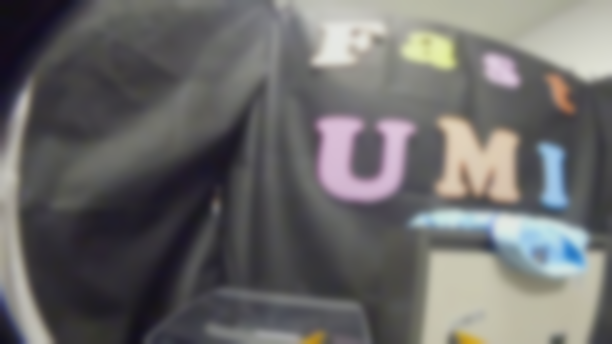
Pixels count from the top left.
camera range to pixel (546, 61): 37.6 inches.
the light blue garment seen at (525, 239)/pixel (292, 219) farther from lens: Pixel (292, 219).
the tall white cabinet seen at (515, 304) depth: 9.7 inches.
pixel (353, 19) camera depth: 42.3 inches.
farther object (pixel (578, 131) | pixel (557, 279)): Pixel (578, 131).
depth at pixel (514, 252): 9.4 inches.
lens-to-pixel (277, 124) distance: 36.4 inches.
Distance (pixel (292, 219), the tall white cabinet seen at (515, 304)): 26.4 inches.
